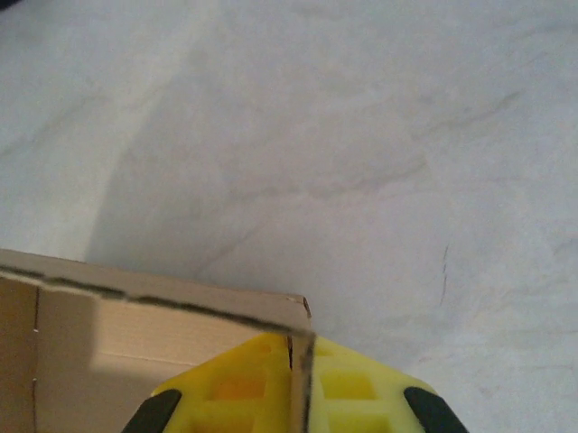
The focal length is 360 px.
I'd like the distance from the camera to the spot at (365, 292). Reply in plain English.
Relative to the camera, the spot at (365, 292) sits at a depth of 27.2 centimetres.

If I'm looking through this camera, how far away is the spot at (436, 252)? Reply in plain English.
The image puts the spot at (436, 252) at a depth of 27.3 centimetres.

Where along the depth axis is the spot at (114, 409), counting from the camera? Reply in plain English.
Seen from the camera, the spot at (114, 409) lies at a depth of 26.6 centimetres.

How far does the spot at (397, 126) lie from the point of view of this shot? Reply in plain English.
From the lens, the spot at (397, 126) is about 28.2 centimetres away.

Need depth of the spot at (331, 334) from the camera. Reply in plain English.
The spot at (331, 334) sits 27.0 centimetres from the camera.

